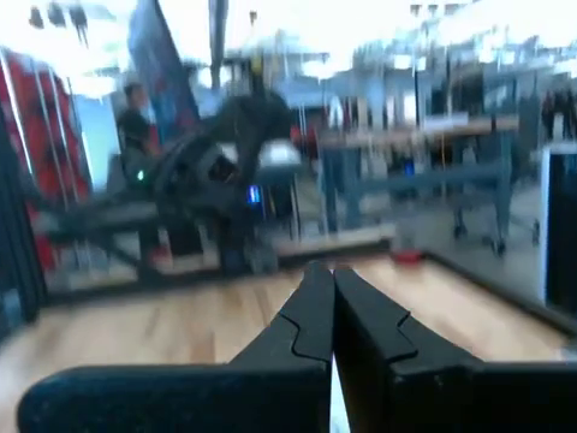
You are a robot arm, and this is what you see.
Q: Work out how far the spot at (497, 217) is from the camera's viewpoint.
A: Looks like 3.22 meters.
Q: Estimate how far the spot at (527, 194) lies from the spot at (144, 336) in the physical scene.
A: The distance is about 4.04 meters.
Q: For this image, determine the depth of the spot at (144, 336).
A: 0.57 meters.
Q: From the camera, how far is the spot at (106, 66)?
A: 2.62 meters, roughly.
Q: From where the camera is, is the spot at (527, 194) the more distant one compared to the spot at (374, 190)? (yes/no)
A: Yes.
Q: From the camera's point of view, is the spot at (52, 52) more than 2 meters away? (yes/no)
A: Yes.
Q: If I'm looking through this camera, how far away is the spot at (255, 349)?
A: Its depth is about 0.06 meters.
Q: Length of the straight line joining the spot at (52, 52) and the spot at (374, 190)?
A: Somewhere around 2.46 meters.
